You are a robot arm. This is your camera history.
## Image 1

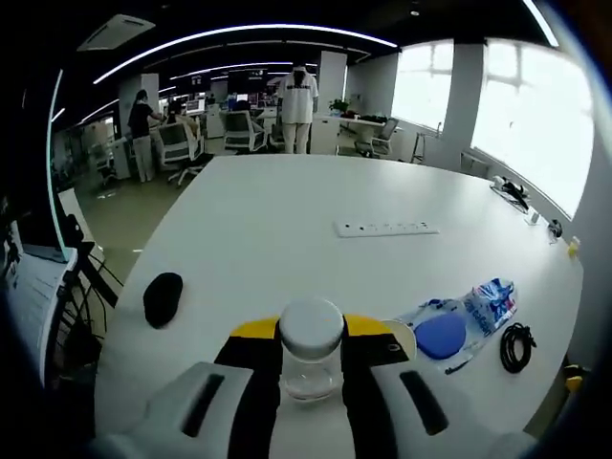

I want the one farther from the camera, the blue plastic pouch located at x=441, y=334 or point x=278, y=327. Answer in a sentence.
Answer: Of the blue plastic pouch located at x=441, y=334 and point x=278, y=327, the one sitting further away is the blue plastic pouch located at x=441, y=334.
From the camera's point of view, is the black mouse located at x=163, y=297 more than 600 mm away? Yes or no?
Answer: No
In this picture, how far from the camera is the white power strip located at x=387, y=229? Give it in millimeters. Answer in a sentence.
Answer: The distance between the lens and the white power strip located at x=387, y=229 is 461 mm.
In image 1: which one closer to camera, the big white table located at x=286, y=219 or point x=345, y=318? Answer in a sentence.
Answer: Weighing the big white table located at x=286, y=219 against point x=345, y=318 for camera distance, the nearer is point x=345, y=318.
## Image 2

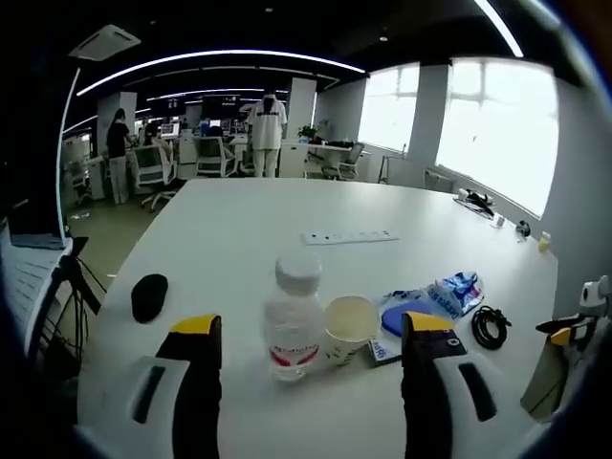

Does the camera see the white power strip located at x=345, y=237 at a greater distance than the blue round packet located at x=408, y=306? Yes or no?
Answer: Yes
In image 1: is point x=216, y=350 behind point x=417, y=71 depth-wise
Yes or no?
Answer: No
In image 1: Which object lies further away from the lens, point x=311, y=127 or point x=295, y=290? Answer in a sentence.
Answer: Between point x=311, y=127 and point x=295, y=290, the greater distance from the camera belongs to point x=311, y=127.
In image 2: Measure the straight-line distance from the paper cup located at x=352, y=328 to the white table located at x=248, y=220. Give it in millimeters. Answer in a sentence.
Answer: The white table located at x=248, y=220 lies at a distance from the paper cup located at x=352, y=328 of about 420 mm.
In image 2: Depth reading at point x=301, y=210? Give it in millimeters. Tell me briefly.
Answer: The range from the camera to point x=301, y=210 is 663 mm.
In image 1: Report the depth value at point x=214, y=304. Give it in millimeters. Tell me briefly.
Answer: The scene depth at point x=214, y=304 is 269 mm.
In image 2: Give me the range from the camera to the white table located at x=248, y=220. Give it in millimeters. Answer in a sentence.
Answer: The white table located at x=248, y=220 is at a depth of 553 mm.
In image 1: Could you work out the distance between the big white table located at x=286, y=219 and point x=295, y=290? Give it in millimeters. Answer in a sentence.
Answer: The direct distance between the big white table located at x=286, y=219 and point x=295, y=290 works out to 201 mm.
